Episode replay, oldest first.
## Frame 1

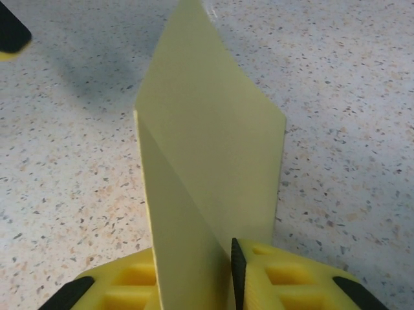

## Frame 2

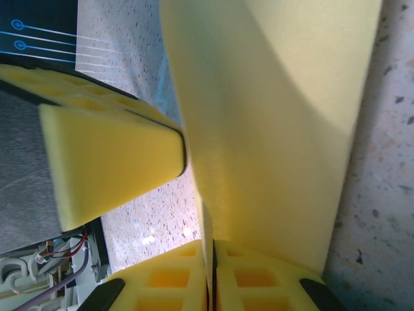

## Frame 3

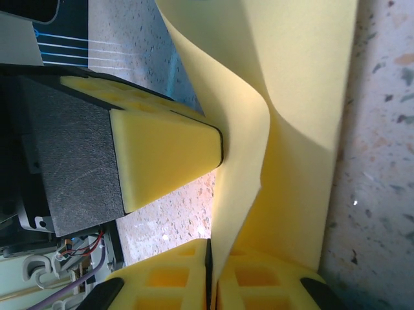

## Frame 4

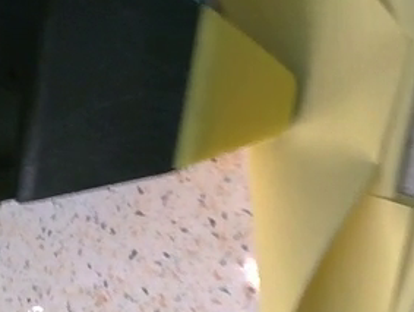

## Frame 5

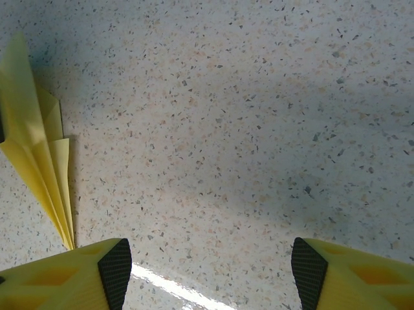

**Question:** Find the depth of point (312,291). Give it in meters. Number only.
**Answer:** 0.076

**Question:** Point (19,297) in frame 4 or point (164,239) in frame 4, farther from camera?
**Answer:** point (19,297) in frame 4

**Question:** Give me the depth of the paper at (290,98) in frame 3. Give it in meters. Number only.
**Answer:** 0.069

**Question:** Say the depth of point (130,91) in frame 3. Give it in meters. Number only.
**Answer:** 0.109

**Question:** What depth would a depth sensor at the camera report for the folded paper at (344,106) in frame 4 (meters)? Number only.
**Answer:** 0.145

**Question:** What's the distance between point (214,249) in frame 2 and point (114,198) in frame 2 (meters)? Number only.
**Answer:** 0.034

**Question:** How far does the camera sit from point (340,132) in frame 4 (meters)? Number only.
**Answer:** 0.145

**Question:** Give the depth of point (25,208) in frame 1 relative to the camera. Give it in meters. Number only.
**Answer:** 0.146

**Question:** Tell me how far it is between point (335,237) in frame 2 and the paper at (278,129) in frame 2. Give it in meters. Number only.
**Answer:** 0.033

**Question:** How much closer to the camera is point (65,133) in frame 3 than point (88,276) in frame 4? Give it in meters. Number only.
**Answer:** 0.125

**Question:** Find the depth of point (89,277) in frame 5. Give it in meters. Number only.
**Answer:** 0.064

